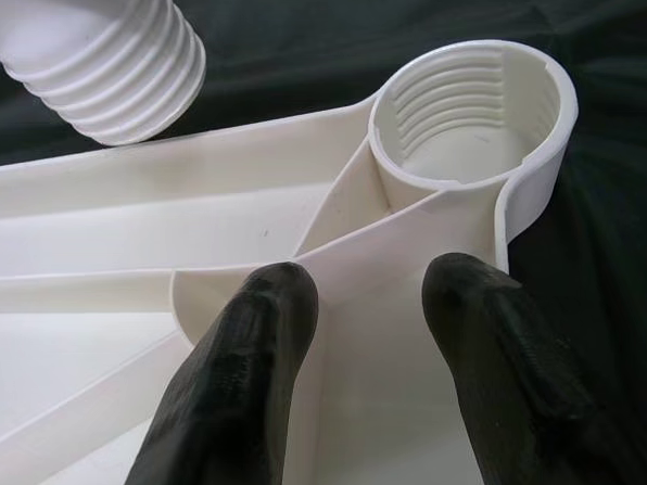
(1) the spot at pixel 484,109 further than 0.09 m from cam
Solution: Yes
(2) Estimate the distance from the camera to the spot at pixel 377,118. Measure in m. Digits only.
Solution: 0.13
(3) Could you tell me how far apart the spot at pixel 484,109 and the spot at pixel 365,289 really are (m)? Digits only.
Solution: 0.07
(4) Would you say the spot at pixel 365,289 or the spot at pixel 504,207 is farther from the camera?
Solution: spot at pixel 365,289
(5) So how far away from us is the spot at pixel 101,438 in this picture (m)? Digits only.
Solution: 0.14
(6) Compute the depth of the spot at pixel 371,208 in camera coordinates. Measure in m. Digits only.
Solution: 0.15
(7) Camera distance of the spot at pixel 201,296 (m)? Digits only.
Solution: 0.13
